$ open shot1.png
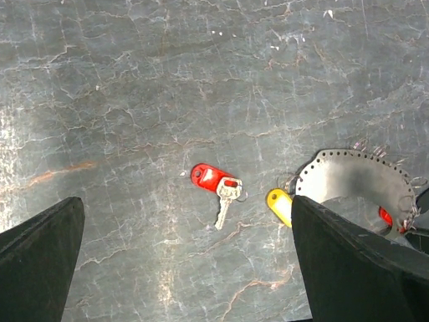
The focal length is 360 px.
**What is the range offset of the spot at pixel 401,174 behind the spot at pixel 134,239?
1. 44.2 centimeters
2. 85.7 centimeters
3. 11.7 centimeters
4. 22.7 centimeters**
3.

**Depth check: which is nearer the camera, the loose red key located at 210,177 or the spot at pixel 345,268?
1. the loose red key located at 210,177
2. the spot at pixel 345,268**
2.

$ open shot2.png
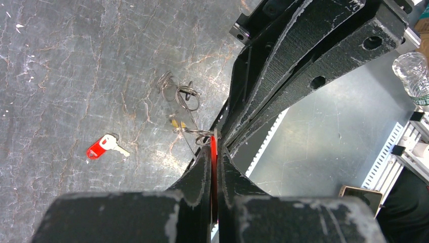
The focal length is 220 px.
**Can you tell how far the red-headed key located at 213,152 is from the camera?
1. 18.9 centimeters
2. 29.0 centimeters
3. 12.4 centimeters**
3.

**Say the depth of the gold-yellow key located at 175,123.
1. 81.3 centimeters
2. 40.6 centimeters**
2.

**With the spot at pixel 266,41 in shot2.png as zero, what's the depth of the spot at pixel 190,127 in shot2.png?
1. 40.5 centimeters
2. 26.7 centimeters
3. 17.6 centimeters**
2.

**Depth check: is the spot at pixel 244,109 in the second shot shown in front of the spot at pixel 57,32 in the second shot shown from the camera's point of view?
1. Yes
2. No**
1.

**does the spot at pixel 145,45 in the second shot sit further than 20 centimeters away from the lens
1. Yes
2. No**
1.

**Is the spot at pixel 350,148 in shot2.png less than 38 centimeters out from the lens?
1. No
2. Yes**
1.

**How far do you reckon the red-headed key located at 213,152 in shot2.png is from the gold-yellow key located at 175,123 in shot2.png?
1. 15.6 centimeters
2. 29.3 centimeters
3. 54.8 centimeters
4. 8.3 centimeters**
2.

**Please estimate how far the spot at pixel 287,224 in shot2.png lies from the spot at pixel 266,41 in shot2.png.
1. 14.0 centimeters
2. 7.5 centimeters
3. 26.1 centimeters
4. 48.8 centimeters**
1.

